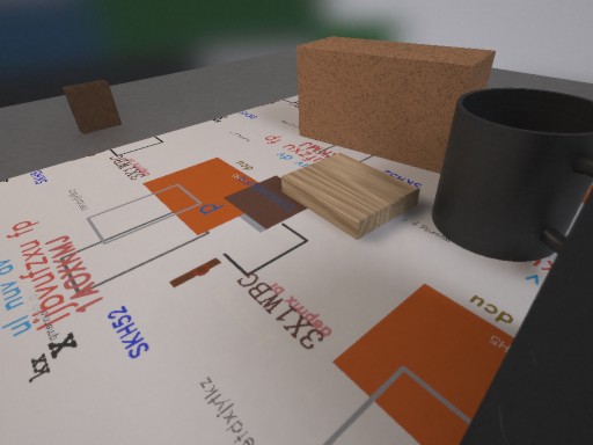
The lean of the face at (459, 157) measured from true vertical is 0°.
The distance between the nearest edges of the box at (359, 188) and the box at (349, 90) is 3.8 centimetres.
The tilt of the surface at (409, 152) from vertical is 0°.
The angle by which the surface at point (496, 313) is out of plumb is 90°.
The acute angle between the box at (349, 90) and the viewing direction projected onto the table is 51°.
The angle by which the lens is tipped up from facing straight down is 54°.
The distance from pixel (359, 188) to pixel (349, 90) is 11.1 centimetres.
